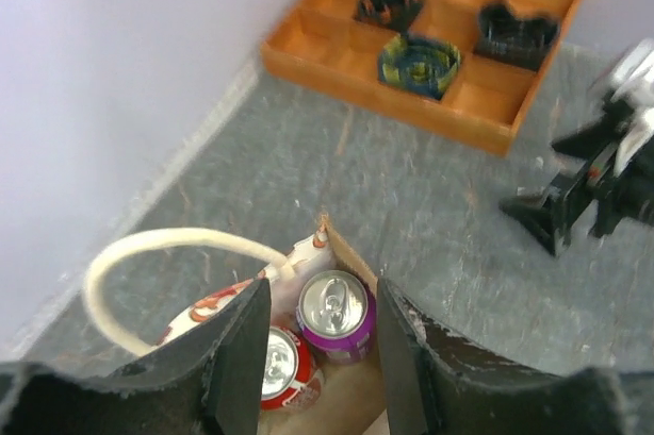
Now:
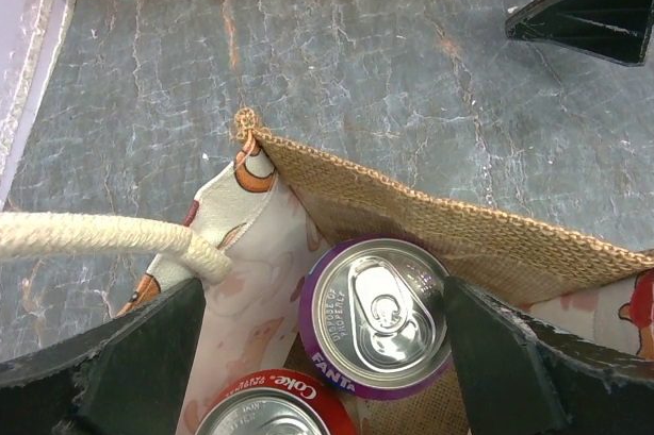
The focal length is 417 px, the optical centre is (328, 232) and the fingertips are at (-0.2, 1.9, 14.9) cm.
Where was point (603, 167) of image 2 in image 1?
[527, 310]
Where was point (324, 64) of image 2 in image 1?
[390, 175]
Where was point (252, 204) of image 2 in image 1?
[314, 252]
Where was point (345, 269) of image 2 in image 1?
[327, 280]
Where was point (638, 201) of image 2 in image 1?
[538, 338]
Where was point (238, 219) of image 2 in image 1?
[305, 257]
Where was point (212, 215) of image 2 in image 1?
[297, 253]
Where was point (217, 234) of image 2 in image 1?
[295, 261]
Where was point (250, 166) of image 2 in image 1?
[319, 236]
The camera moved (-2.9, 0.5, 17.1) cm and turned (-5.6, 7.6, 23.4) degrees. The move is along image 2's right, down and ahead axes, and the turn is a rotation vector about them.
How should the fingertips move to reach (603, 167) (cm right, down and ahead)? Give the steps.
Same point in image 1: (527, 310)
Lens distortion: small
Without the rotation = (527, 310) rotated by (5.6, -7.6, -23.4) degrees = (469, 197)
Parallax in x = 469 - 603 = -134 px
Pixels from centre = 469 - 328 = 141 px
Depth = (focal length * move right - pixels from centre * move ahead) / parallax = (417 * (-2.9) - 141 * 17.1) / (-134) = (-1209.3 - 2411.1) / (-134) = -3620.4 / (-134) = 27.0 cm
Right of the camera: about 18.1 cm
Down from the camera: about -4.2 cm
Offset = (right, down, depth) - fingertips = (18.1, -4.2, 27.0) - (-0.2, 1.9, 14.9) = (18.3, -6.1, 12.1) cm
Between the fingers? no
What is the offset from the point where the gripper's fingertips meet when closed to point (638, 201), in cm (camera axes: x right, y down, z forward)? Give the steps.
Same point in image 1: (538, 338)
Lens distortion: small
Without the rotation = (538, 338) rotated by (5.6, -7.6, -23.4) degrees = (487, 217)
Parallax in x = 487 - 638 = -151 px
Pixels from centre = 487 - 328 = 159 px
Depth = (focal length * move right - pixels from centre * move ahead) / parallax = (417 * (-2.9) - 159 * 17.1) / (-151) = (-1209.3 - 2718.9) / (-151) = -3928.2 / (-151) = 26.0 cm
Right of the camera: about 19.6 cm
Down from the camera: about -1.9 cm
Offset = (right, down, depth) - fingertips = (19.6, -1.9, 26.0) - (-0.2, 1.9, 14.9) = (19.8, -3.8, 11.1) cm
Between the fingers? no
